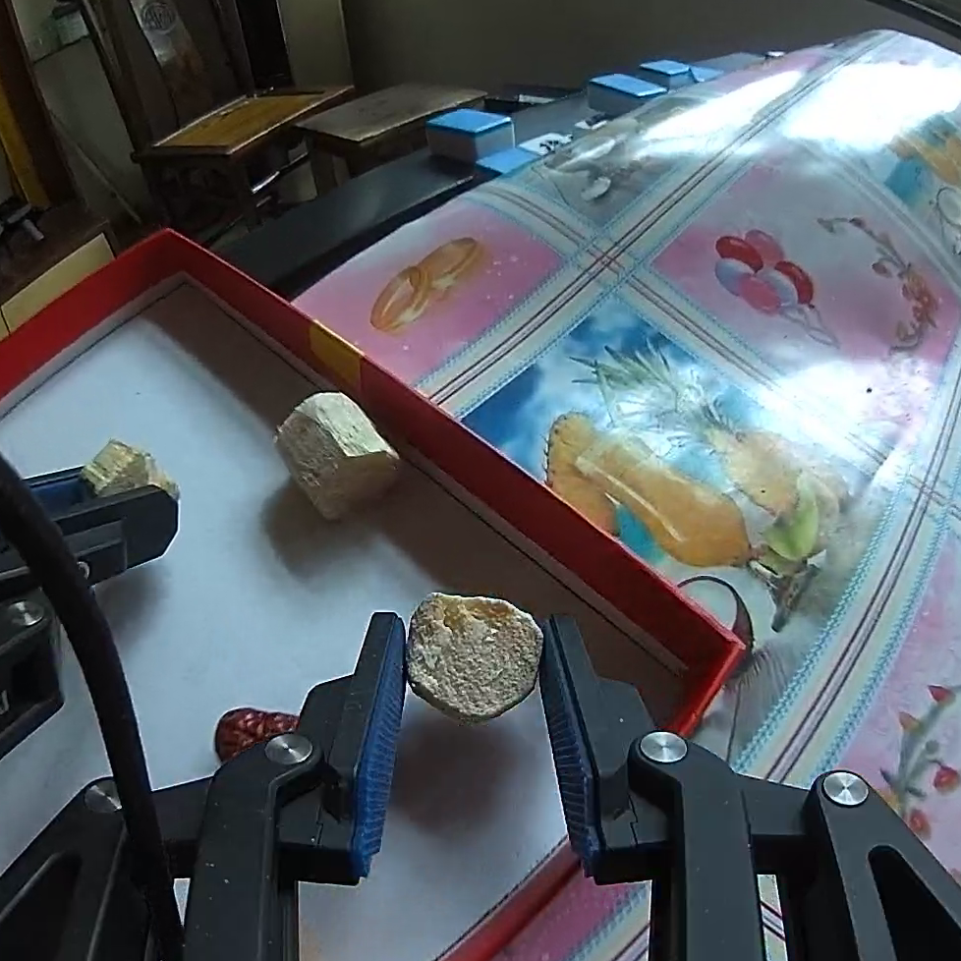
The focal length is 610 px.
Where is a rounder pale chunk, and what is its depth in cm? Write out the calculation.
Pixel: (473, 656)
Endpoints: (468, 725), (478, 595)
Span in the image = √((478 - 468)² + (725 - 595)²) = 130 px
Real span ≈ 2.6 cm
Depth = focal length · real span / span in the image = 610 · 2.6 / 130 = 12.2 cm
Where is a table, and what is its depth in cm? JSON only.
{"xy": [898, 393], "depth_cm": 18.9}
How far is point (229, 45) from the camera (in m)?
1.228
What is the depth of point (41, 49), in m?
1.035
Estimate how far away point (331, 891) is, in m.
0.108
